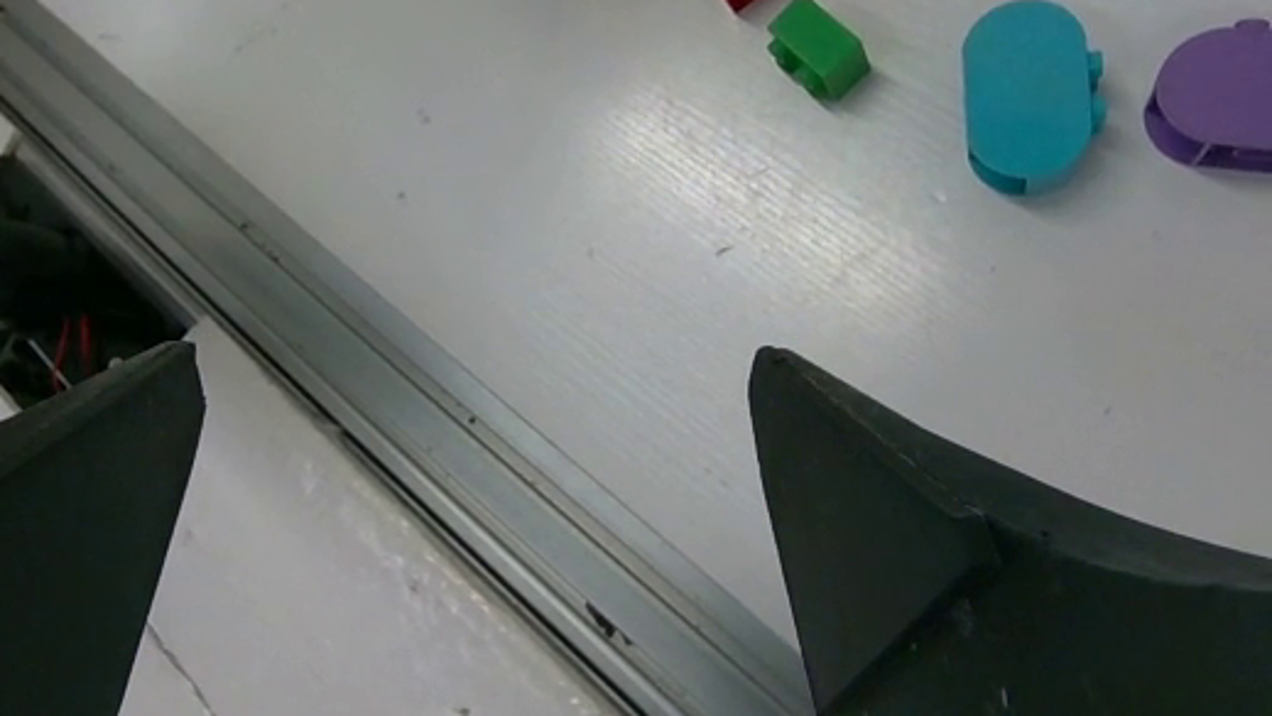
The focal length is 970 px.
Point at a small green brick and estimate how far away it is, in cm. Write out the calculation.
Location: (817, 50)
Opposite edges: (779, 14), (852, 86)
Span in pixels = √((852 − 779)² + (86 − 14)²) = 103 px
Actual span ≈ 4.0 cm
Distance from the camera = focal length × actual span / span in pixels = 970 × 4.0 / 103 = 37.7 cm
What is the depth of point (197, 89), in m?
0.548
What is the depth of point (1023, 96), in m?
0.325
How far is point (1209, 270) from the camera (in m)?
0.318
